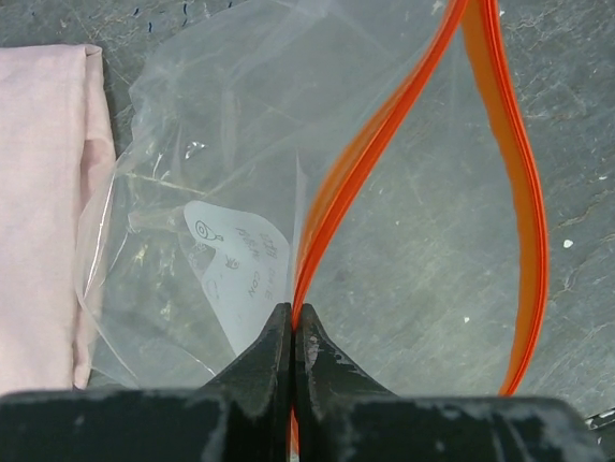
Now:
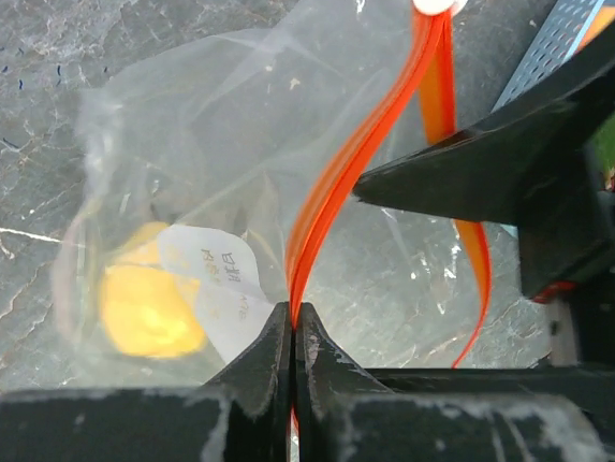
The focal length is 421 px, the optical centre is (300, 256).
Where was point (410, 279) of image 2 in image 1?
[562, 249]
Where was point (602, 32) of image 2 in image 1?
moved
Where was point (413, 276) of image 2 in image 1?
[567, 245]
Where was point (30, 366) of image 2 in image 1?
[157, 307]
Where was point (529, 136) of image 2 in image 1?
moved
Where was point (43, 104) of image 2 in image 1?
[170, 47]
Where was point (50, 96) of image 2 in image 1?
[177, 37]
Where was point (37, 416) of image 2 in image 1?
on the gripper
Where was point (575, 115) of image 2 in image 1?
moved
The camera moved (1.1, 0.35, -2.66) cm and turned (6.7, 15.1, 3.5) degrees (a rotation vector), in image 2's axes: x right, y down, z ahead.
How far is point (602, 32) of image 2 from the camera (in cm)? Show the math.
Match in image 1: it moved, so can't triangulate
Depth ≈ 13.4 cm
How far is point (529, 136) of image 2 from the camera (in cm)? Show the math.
Match in image 1: it moved, so can't triangulate
Depth ≈ 15.1 cm
